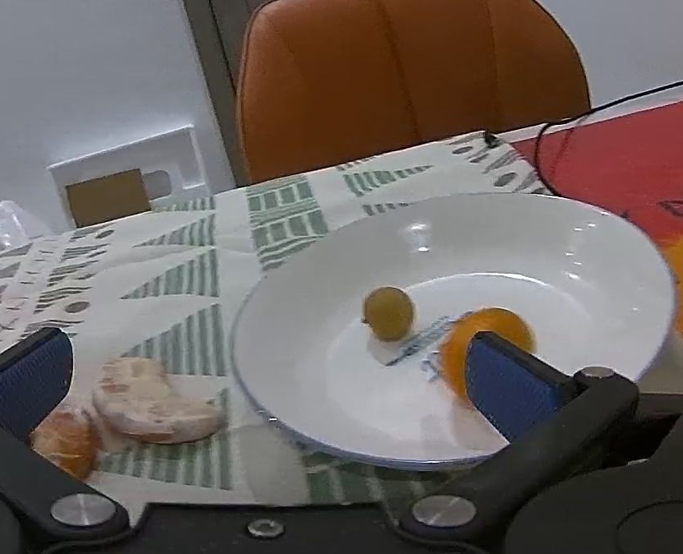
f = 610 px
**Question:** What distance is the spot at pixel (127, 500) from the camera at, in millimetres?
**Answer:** 253 mm

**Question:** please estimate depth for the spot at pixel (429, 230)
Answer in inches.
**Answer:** 14.3 in

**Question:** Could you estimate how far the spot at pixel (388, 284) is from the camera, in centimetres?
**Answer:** 35.2 cm

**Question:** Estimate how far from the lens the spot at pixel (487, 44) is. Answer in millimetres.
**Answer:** 800 mm

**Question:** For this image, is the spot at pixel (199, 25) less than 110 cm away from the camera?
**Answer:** no

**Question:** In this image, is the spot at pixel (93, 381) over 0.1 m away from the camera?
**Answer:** yes

